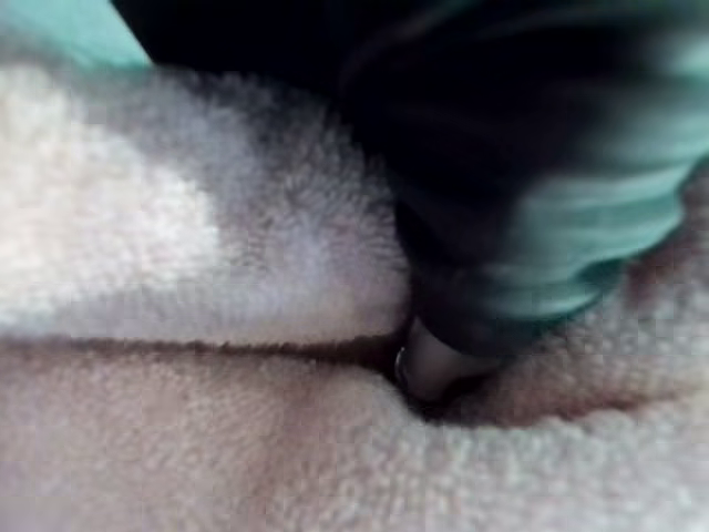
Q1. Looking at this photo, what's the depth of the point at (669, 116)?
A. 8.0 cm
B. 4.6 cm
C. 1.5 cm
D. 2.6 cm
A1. B

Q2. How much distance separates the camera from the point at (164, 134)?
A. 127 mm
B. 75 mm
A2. B

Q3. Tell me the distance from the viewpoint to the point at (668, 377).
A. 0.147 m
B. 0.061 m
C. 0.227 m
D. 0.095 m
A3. B

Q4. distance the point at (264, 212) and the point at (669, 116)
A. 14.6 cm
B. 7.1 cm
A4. B

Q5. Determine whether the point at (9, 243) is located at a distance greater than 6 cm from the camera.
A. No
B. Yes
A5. B

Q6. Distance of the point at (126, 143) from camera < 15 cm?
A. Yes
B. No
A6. A

